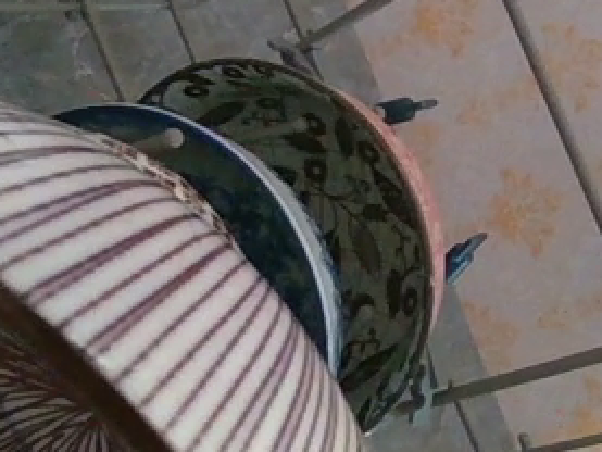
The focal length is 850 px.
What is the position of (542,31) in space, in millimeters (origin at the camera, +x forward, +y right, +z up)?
(518, 151, 122)

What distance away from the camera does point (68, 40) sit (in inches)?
13.74

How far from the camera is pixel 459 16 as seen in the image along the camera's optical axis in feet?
1.807

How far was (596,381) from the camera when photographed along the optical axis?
0.520 m

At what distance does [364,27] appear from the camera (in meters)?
0.594

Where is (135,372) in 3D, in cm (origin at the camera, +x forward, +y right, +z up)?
(5.1, -1.0, -0.9)

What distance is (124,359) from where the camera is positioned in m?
0.051

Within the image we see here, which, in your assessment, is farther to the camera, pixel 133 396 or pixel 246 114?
pixel 246 114

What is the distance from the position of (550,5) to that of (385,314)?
0.370 m

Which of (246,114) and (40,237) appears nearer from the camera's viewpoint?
(40,237)

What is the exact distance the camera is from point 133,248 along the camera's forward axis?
0.203 feet

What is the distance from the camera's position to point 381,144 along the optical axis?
202 mm

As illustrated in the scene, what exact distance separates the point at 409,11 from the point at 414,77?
4.4cm

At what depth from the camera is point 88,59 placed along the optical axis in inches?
13.90

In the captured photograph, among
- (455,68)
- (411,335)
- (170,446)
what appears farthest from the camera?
(455,68)

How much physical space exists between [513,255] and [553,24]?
0.487 feet

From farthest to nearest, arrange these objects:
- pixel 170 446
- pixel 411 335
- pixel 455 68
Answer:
pixel 455 68 > pixel 411 335 > pixel 170 446

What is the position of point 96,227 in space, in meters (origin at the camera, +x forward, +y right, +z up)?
(0.060, -0.014, 0.000)

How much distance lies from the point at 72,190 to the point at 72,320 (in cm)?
1.5

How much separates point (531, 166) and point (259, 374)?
0.494 metres

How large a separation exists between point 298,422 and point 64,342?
22 millimetres

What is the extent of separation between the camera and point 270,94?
219 millimetres
